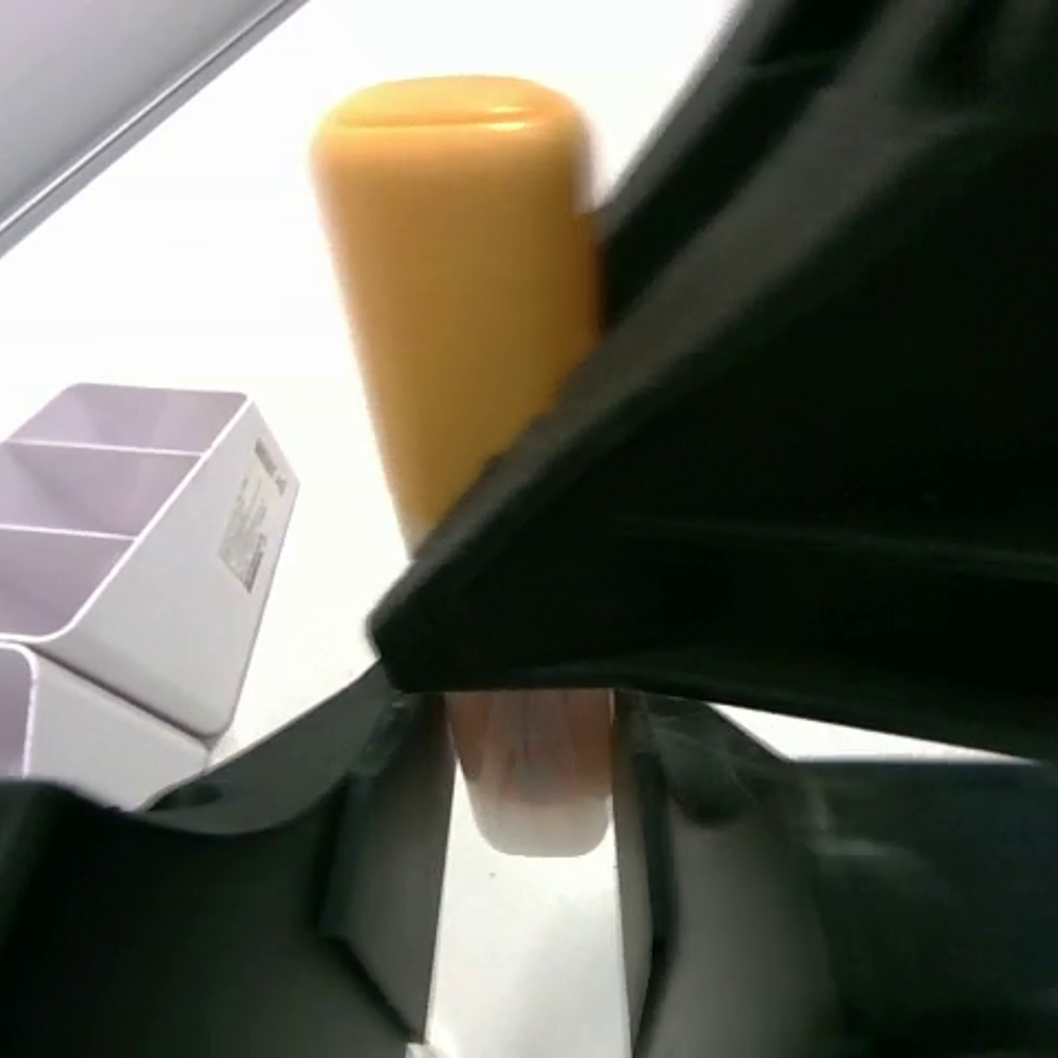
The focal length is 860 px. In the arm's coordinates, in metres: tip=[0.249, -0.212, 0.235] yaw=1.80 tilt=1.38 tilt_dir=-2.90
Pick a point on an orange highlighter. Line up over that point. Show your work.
Orange highlighter: at (450, 177)
Spot straight below the gripper: (532, 634)
Gap right in the picture ≈ 0.003 m
Gap up in the picture ≈ 0.000 m
Picture right, in the arm's axes = (cos(yaw), sin(yaw)) = (cos(1.80), sin(1.80)) = (-0.227, 0.974)
Picture up, in the arm's axes = (-sin(yaw), cos(yaw)) = (-0.974, -0.227)
Move = gap right · picture right + gap up · picture up = 0.003 · (-0.227, 0.974) + 0.000 · (-0.974, -0.227) = (-0.001, 0.003) m
Goal = tip + move = (0.249, -0.212) + (-0.001, 0.003) = (0.248, -0.209) m
Distance to move = √((-0.001)² + 0.003²) = 0.003 m
Lined up to begin with (within 0.02 m)? 0.003 < 0.02, so yes
